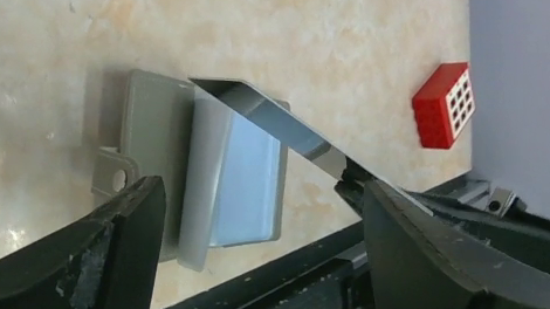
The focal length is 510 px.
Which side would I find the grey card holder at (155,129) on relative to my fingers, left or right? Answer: left
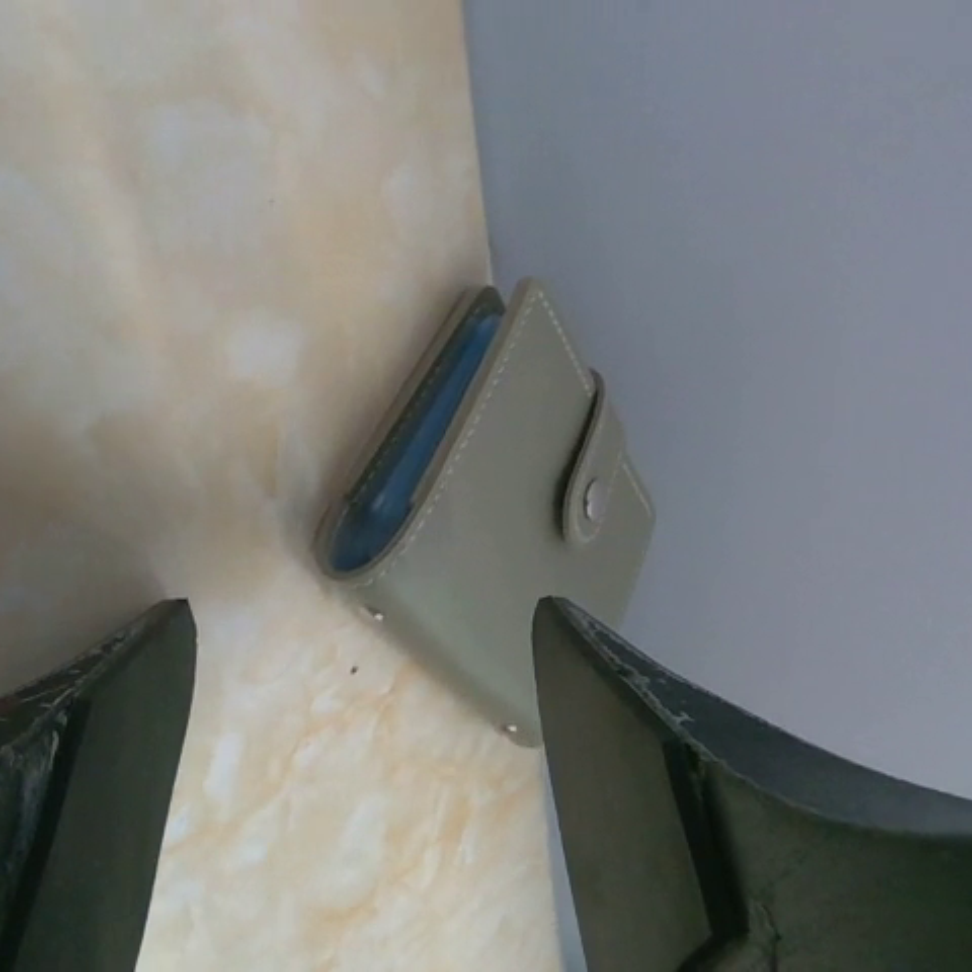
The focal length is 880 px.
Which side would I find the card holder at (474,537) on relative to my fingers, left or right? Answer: right
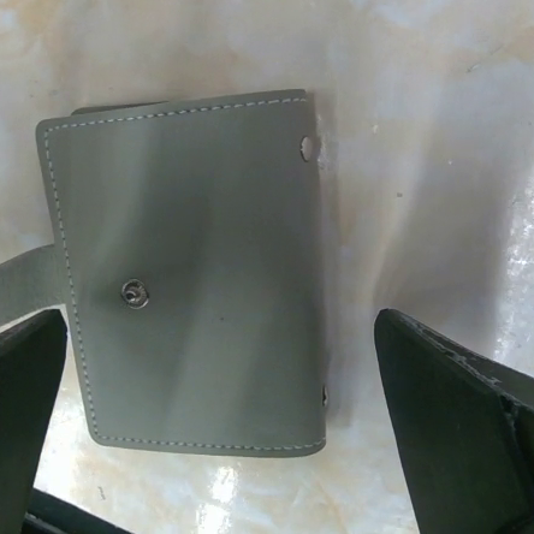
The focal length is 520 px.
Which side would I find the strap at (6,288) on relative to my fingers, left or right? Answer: left
